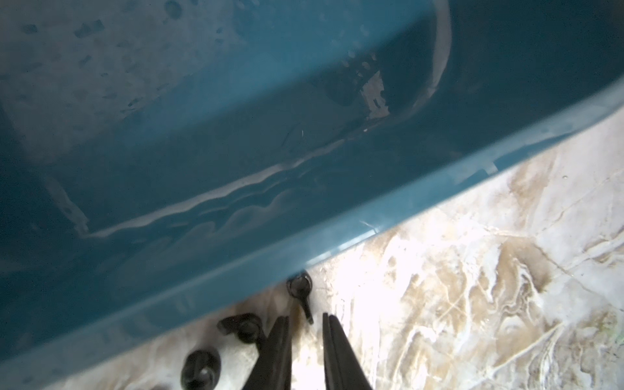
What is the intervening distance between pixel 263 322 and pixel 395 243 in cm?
7.1

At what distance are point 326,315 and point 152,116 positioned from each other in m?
0.099

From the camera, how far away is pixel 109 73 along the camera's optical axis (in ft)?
0.252

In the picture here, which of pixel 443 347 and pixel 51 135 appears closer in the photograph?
pixel 51 135

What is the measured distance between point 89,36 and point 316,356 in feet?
0.488

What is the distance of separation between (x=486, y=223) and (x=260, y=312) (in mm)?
124

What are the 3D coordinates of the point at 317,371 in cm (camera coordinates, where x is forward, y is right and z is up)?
(10.6, 0.4, -7.6)

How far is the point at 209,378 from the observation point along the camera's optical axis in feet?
0.311

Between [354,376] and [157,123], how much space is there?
10.2cm

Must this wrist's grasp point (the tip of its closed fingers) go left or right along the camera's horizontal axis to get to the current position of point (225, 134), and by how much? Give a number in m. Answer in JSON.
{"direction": "left", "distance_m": 0.032}

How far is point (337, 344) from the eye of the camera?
7.4 cm

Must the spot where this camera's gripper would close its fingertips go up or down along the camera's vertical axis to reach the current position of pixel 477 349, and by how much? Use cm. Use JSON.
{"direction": "down", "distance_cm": 2.7}

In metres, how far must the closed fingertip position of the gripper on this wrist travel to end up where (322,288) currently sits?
0.016

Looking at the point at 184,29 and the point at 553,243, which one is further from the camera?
the point at 553,243

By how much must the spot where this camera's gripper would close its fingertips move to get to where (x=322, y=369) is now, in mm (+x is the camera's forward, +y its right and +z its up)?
(11, 7, -25)

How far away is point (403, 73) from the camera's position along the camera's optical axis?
95mm

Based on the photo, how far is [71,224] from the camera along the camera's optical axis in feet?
0.258

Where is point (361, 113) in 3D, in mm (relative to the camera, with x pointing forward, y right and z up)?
(94, 23, 36)

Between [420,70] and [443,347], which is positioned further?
[443,347]

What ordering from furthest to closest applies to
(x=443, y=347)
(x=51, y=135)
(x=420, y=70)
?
(x=443, y=347) → (x=420, y=70) → (x=51, y=135)

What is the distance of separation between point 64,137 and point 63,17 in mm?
37

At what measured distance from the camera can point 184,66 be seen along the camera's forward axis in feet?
0.265

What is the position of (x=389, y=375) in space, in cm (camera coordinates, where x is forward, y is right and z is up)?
(11.4, 4.2, -8.4)

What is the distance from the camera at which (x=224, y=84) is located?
0.084 m

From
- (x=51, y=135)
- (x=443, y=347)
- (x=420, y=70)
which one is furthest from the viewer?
(x=443, y=347)

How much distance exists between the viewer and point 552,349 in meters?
0.134

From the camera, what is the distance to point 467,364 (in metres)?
0.123
